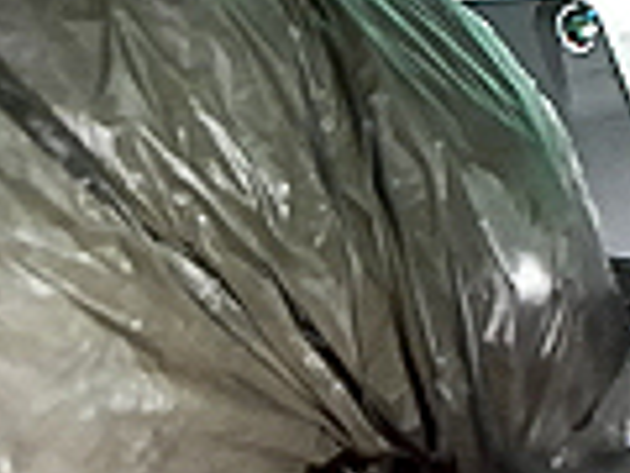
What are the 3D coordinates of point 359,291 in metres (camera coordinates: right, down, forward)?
(0.012, 0.015, 0.128)

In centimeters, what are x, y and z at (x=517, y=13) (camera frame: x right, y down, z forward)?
(22.3, -24.7, 51.0)

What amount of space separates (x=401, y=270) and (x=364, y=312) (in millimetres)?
15

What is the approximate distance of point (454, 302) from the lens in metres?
0.13

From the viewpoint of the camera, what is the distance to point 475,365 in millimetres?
127

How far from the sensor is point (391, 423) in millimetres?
129

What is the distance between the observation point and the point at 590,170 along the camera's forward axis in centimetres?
52.2

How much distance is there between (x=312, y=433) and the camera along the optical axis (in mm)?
131

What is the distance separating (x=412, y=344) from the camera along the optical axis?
128mm

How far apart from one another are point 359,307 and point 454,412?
38 millimetres

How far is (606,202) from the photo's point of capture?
0.53 metres

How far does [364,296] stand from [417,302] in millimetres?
14

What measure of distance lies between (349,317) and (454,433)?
0.04 m

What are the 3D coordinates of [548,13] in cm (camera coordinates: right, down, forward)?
(26.1, -25.0, 51.3)

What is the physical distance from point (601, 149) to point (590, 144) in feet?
0.05

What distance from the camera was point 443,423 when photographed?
0.417ft

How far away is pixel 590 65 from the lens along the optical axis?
20.53 inches
